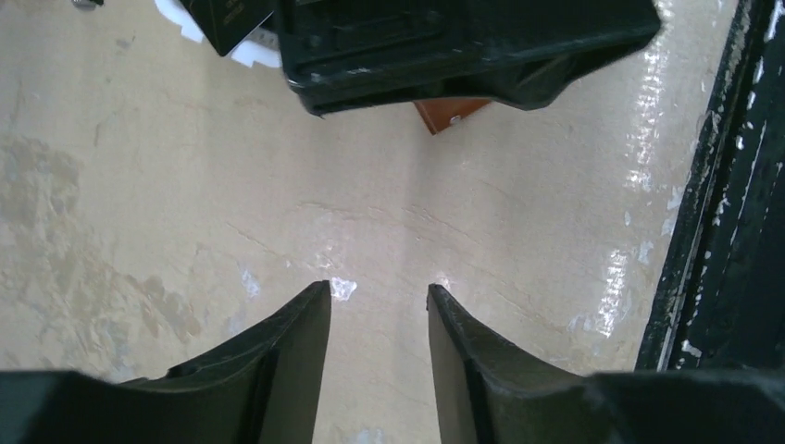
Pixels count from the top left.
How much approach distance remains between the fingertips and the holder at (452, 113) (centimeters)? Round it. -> 11 centimeters
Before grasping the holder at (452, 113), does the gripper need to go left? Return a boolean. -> false
